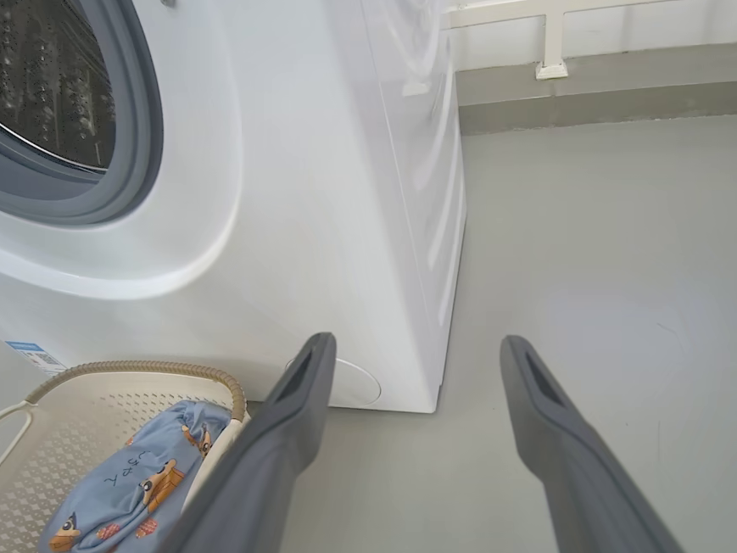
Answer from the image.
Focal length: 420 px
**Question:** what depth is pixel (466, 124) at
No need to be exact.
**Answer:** about 95 centimeters

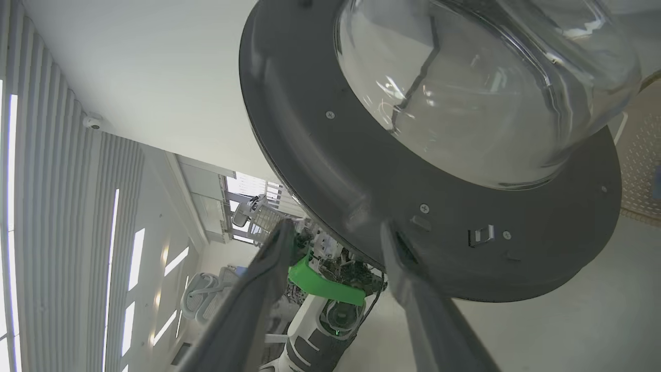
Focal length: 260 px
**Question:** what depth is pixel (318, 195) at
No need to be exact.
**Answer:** about 15 centimeters

